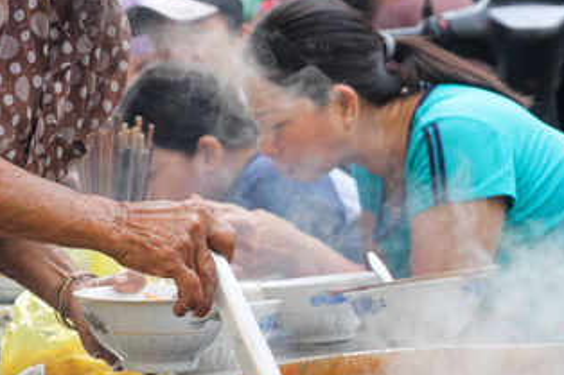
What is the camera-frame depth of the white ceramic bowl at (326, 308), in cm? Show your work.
Edge pixels: (262, 291), (377, 280)
Actual size across the line of sight ≈ 23.6 cm
Size in the image = √((377 - 262)² + (291 - 280)²) = 116 px
Focal length ≈ 1140 px
Distance = focal length · actual size / size in the image = 1140 · 23.6 / 116 = 231.9 cm
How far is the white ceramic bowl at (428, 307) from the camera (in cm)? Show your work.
Edge pixels: (342, 294), (493, 272)
Actual size across the line of sight ≈ 28.3 cm
Size in the image = √((493 - 342)² + (294 - 272)²) = 153 px
Distance = focal length · actual size / size in the image = 1140 · 28.3 / 153 = 210.9 cm
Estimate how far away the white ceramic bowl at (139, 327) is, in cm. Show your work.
Edge pixels: (93, 334), (222, 321)
Actual size across the line of sight ≈ 22.4 cm
Size in the image = √((222 - 93)² + (334 - 321)²) = 130 px
Distance = focal length · actual size / size in the image = 1140 · 22.4 / 130 = 196.4 cm
